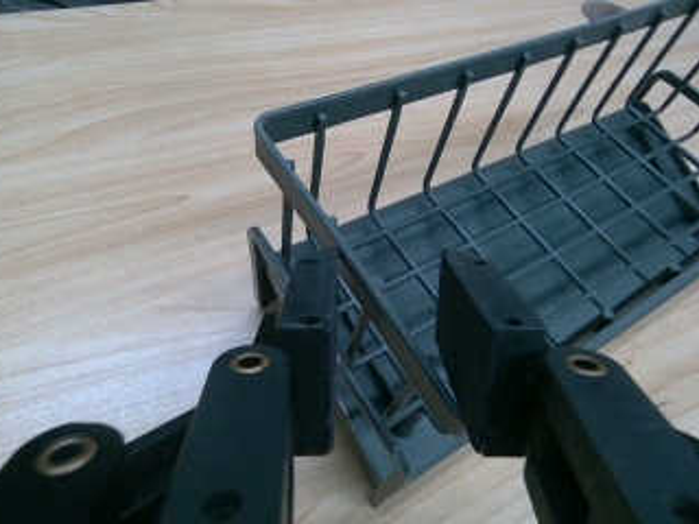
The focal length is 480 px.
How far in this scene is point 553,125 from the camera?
0.304m

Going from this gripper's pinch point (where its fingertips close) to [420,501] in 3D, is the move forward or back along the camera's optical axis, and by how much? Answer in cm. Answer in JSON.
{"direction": "forward", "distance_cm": 6.1}

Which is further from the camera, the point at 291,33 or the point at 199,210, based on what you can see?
the point at 291,33

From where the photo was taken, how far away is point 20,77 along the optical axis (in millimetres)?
264

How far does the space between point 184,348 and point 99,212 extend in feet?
0.273

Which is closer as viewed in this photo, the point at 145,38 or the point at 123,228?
the point at 123,228

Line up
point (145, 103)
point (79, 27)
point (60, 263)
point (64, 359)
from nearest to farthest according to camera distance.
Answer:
1. point (64, 359)
2. point (60, 263)
3. point (145, 103)
4. point (79, 27)

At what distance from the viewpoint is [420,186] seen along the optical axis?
0.259m

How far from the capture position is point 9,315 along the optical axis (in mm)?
188

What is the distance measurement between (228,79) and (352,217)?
125 mm

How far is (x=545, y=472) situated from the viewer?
0.068m

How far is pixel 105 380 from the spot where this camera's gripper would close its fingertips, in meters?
0.127

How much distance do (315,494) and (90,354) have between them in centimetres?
10.3

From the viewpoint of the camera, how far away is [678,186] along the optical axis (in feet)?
0.774

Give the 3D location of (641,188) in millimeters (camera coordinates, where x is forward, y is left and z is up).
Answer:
(251, -154, 39)

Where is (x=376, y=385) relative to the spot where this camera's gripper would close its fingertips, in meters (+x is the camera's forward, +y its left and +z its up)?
(0.066, -0.002, -0.039)

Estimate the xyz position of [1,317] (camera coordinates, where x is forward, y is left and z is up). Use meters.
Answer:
(0.188, 0.140, -0.022)

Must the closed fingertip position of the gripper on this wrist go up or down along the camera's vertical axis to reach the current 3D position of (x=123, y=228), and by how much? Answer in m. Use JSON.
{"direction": "up", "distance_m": 0.023}

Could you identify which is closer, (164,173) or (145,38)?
(164,173)

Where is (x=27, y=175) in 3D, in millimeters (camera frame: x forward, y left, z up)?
(227, 157, 42)

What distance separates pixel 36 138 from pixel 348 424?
215mm

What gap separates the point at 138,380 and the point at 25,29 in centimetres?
24.6

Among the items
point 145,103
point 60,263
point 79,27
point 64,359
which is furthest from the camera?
point 79,27

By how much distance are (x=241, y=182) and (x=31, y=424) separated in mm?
139

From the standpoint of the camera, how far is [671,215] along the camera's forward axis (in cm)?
24.7

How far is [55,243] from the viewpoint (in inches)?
8.25

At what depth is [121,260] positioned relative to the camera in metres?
0.209
